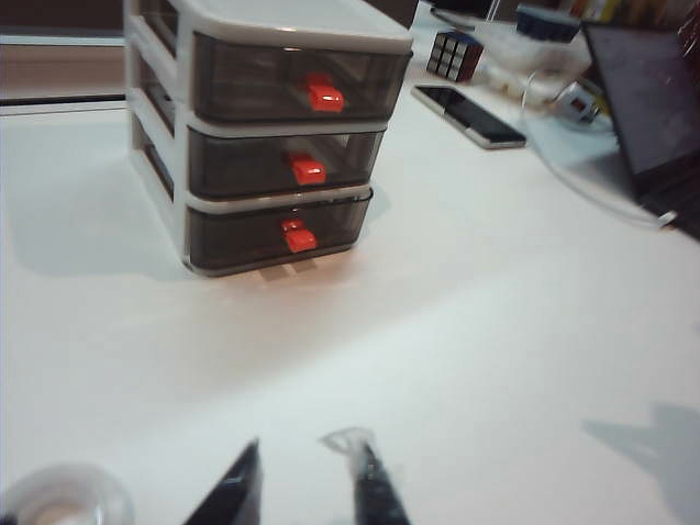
Operator: What margin of depth does the point at (607,174) have over the point at (366,108)? Measure in inches. No need to be exact. Reply in plain English.
Robot: Close to 12 inches.
Operator: how about the point at (341,130), is it farther than 10 inches from the camera
Robot: Yes
Operator: Who's farther from the camera here, the point at (98,188) or the point at (404,413)? Reply in plain English.
Robot: Farther: the point at (98,188)
Operator: Let me check the distance from the point at (98,188) to the point at (679,400). Measure in inches. No need to be exact. Reply in plain English.
Robot: Looks like 17 inches.
